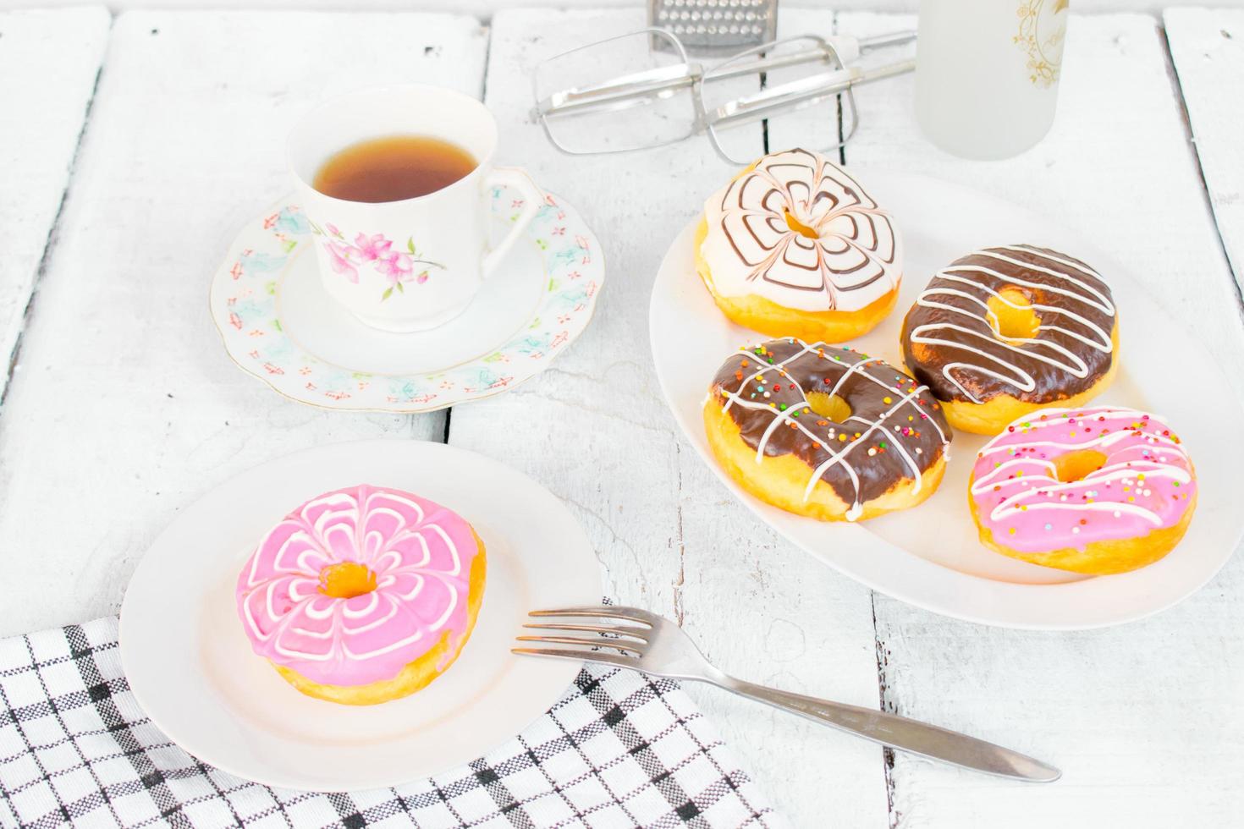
The estimated depth of the saucer with floral pattern from the camera is 0.686 m.
The distance of the pink glazed donut @ (363,593) from the white round plate @ (322,735) is about 0.048 m.
The distance between the lens and the teacup @ (412,232) is 0.665 m.
From the saucer with floral pattern @ (415,362) to the spot at (49,42) it is 0.315 m.
The z-distance from the camera to the metal fork is 0.581 m.
